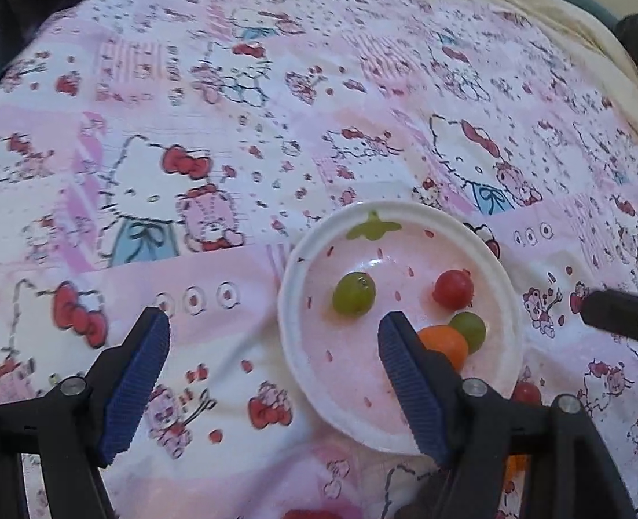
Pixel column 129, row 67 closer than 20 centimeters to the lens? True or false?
false
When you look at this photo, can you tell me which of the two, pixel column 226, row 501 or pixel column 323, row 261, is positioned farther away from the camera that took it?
pixel column 323, row 261
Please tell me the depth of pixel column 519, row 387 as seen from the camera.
23 centimeters
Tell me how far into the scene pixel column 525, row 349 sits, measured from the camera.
26 centimeters
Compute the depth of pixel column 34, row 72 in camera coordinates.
23 centimeters
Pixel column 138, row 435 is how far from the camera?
18 centimeters
